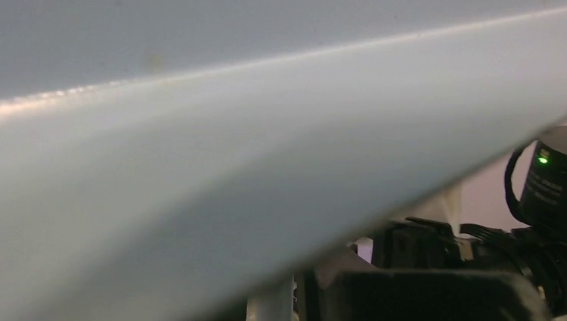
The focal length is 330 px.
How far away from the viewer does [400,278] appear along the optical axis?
3.3cm

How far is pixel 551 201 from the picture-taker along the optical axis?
0.19 metres

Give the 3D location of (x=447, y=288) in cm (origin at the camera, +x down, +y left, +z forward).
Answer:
(1.3, -1.7, 3.3)

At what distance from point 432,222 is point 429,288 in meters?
0.18

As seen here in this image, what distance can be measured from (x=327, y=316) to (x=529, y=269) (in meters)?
0.21

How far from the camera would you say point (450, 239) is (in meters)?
0.18

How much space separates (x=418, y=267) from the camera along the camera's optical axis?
7.23 inches

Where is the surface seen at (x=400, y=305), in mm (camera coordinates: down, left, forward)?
(14, -12, 32)

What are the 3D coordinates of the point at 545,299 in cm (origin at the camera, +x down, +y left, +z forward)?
(8.1, -15.2, 18.3)

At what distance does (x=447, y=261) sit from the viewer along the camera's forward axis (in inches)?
7.07

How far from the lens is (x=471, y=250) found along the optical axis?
18.5cm

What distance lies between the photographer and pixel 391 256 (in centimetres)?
20.2

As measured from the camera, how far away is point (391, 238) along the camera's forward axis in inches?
8.03

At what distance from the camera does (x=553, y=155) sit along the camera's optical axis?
179 millimetres
